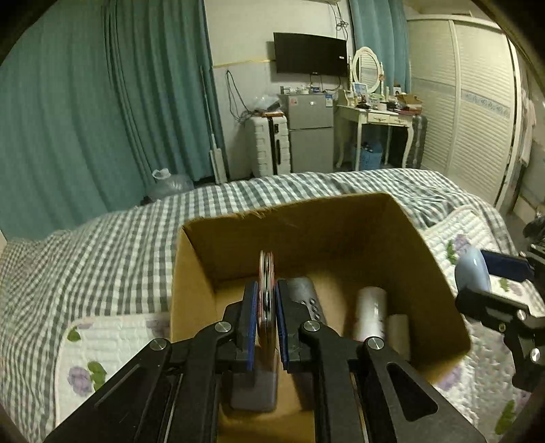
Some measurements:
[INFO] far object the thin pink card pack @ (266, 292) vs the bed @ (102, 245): bed
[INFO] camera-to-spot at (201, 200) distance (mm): 360
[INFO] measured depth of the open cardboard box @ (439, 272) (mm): 128
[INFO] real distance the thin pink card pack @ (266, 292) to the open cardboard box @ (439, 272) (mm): 147
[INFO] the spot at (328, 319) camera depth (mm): 206
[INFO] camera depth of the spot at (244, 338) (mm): 73
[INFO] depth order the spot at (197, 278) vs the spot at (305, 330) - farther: spot at (197, 278)
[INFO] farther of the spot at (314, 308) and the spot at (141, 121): spot at (141, 121)
